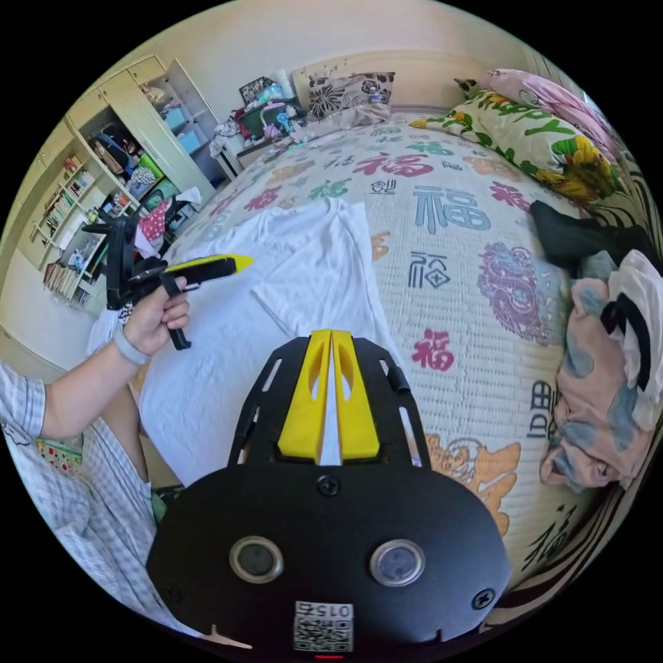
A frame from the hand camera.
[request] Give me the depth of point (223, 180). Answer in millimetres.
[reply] ~2135 millimetres
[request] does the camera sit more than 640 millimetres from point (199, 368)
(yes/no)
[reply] no
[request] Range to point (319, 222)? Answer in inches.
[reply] ~13.6 inches
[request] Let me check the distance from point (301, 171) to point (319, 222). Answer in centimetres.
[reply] ~40.7 centimetres
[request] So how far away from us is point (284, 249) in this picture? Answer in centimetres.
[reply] ~34.2 centimetres
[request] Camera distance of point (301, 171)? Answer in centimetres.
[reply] ~54.2 centimetres
